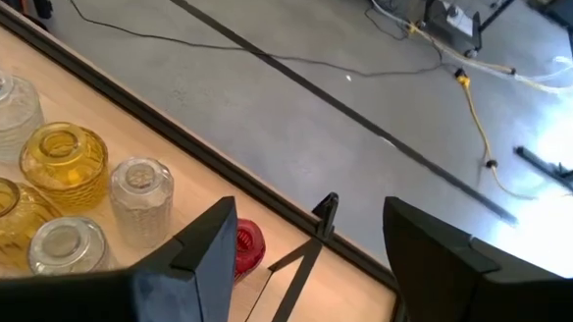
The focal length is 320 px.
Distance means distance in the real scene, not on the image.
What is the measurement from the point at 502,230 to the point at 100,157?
2213mm

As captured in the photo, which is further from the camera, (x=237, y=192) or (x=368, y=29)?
(x=368, y=29)

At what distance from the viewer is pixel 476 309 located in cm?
6.1

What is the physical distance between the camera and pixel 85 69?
482 millimetres

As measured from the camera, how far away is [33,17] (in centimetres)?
149.6

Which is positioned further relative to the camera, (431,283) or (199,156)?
(199,156)

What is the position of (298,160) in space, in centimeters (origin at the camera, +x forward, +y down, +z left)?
(161.4, -0.2, -6.2)

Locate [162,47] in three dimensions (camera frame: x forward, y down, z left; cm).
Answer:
(167.5, -60.1, 65.9)

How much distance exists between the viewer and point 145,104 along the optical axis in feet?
1.584

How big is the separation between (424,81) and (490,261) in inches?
102.35

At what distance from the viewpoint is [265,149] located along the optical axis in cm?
157.3

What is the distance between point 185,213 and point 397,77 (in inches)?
86.69

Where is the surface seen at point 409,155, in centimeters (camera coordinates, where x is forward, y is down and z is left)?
(193.0, -3.2, -74.4)

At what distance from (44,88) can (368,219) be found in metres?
1.418

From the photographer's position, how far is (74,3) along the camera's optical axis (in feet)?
5.317

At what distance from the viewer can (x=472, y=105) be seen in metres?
2.473

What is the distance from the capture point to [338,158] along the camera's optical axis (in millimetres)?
1712

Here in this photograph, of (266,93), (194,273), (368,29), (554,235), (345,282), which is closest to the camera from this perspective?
(194,273)

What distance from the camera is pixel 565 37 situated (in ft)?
13.116

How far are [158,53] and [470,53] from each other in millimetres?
2580

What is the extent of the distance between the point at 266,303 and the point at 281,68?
1.673 m

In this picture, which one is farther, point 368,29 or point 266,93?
point 368,29

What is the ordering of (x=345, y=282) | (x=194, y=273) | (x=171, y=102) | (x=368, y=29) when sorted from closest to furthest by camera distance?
(x=194, y=273)
(x=345, y=282)
(x=171, y=102)
(x=368, y=29)
